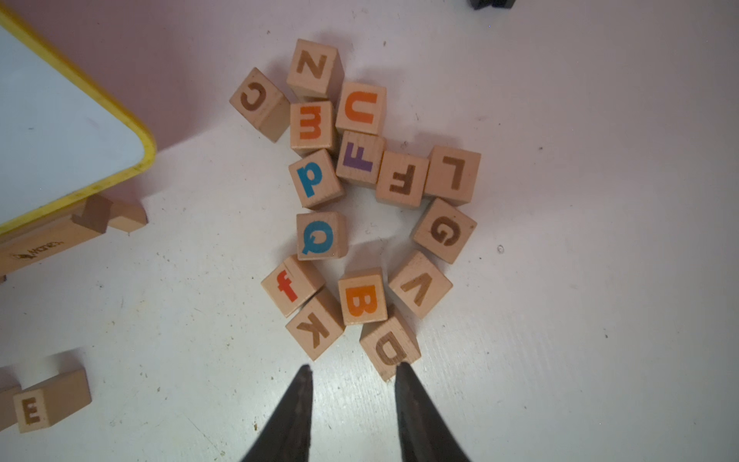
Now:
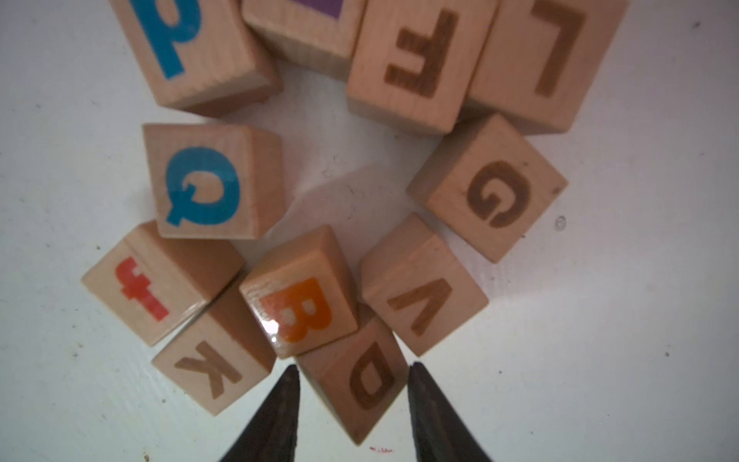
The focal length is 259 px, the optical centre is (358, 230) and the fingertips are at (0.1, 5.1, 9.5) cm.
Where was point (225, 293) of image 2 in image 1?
[322, 289]
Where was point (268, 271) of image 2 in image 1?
[350, 277]
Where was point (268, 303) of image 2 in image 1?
[348, 292]
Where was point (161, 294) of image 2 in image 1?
[295, 288]
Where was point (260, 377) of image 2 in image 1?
[338, 335]
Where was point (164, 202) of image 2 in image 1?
[302, 244]
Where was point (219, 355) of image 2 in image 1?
[318, 321]
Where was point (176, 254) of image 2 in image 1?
[303, 268]
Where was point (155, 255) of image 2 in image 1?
[294, 268]
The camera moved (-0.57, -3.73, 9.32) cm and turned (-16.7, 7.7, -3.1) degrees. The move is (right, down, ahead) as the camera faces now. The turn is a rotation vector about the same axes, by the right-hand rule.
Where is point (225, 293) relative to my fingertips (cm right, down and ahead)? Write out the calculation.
Match in image 1: (322, 289)
Lens distortion: small
Without the rotation = (322, 289) rotated by (16.7, -7.7, 3.1) degrees = (285, 210)
Shift in y = 210 - 293 = -83 px
Pixels from centre = 210 - 230 = -20 px
Depth = (focal length × move down - pixels from centre × move ahead) / shift = (259 × (-3.73) - (-20) × 9.32) / (-83) = (-966.07 - (-186.4)) / (-83) = -779.67 / (-83) = 9.4 cm
Right of the camera ≈ -4.8 cm
Down from the camera ≈ 2.1 cm
Offset = (right, down, depth) - fingertips = (-4.8, 2.1, 9.4) - (0.1, 5.1, 9.5) = (-4.9, -3.0, -0.1) cm
Between the fingers? no
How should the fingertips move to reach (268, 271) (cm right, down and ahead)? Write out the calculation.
Match in image 1: (350, 277)
Lens distortion: small
Without the rotation = (350, 277) rotated by (16.7, -7.7, 3.1) degrees = (314, 199)
Shift in y = 199 - 271 = -72 px
Pixels from centre = 199 - 230 = -31 px
Depth = (focal length × move down - pixels from centre × move ahead) / shift = (259 × (-3.73) - (-31) × 9.32) / (-72) = (-966.07 - (-288.92)) / (-72) = -677.15 / (-72) = 9.4 cm
Right of the camera = (x - centre x) × depth / focal length = (268 - 358) × 9.4 / 259 = -3.3 cm
Down from the camera = (y - centre y) × depth / focal length = (271 - 230) × 9.4 / 259 = 1.5 cm
Offset = (right, down, depth) - fingertips = (-3.3, 1.5, 9.4) - (0.1, 5.1, 9.5) = (-3.4, -3.6, -0.1) cm
Between the fingers? no
